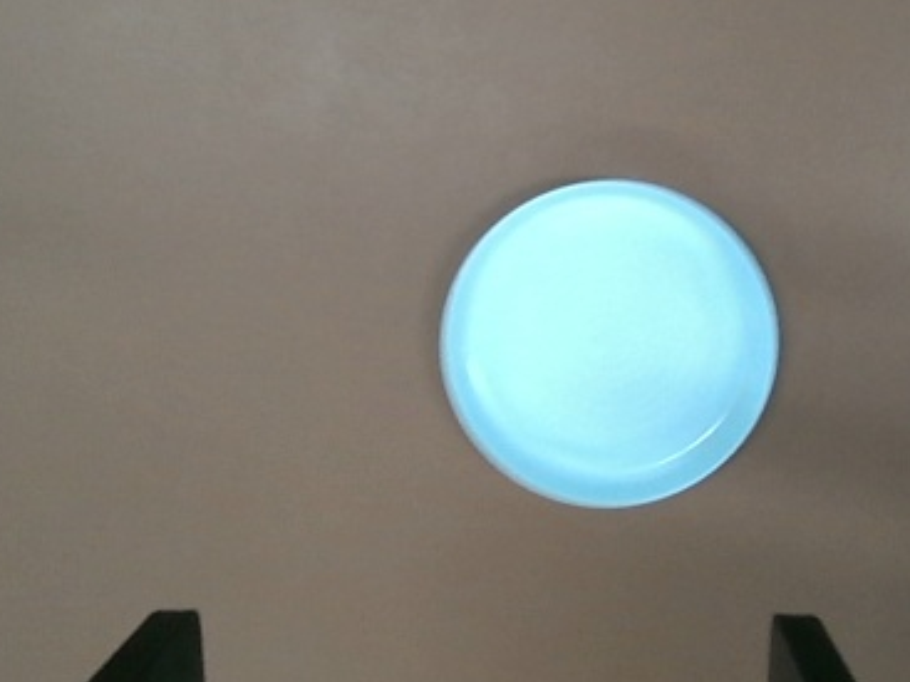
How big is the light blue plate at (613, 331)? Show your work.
Real size: about 18.8 cm
Edge pixels: (442, 344), (777, 344)
Apparent size = 777 - 442 = 335 px
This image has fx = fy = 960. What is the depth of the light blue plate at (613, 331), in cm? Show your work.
Depth = focal length * real size / apparent size = 960 * 18.8 / 335 = 53.9 cm
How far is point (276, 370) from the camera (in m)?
0.572
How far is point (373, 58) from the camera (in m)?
0.542
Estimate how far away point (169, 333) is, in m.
0.573
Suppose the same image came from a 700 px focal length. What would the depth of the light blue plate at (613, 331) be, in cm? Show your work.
Depth = focal length * real size / apparent size = 700 * 18.8 / 335 = 39.3 cm
